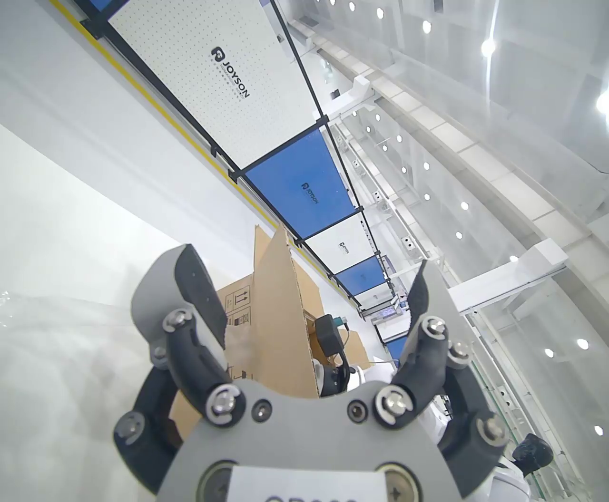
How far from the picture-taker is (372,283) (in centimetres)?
523.2

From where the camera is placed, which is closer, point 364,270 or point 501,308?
point 364,270

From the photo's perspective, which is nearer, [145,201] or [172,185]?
[145,201]

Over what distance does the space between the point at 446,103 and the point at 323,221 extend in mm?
6726

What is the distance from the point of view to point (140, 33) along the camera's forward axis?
4.678ft

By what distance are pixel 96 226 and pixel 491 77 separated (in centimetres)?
784.8

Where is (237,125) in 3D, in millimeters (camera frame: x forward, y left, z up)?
(2058, 664, 1165)

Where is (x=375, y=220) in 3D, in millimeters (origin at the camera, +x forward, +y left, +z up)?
(8513, -2474, 1165)

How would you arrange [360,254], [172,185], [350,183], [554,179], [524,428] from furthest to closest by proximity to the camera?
[524,428] > [554,179] > [360,254] > [350,183] > [172,185]

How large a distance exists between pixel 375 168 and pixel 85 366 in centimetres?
987.8

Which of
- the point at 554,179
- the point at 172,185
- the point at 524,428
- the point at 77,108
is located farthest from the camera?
the point at 524,428

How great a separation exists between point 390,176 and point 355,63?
4440 millimetres

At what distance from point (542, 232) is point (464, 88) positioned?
14.333ft

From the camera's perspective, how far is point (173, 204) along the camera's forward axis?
4.581 feet

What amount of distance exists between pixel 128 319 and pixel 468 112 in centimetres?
867.5

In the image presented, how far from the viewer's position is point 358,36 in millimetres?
7884

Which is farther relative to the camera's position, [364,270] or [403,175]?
[403,175]

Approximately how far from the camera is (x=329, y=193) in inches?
114.97

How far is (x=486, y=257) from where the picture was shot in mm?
7603

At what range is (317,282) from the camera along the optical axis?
370.2cm

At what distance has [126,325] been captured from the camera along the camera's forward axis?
30.9 cm

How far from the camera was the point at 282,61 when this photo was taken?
175.4 centimetres

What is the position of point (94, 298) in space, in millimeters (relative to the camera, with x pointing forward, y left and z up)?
(287, 286, -62)
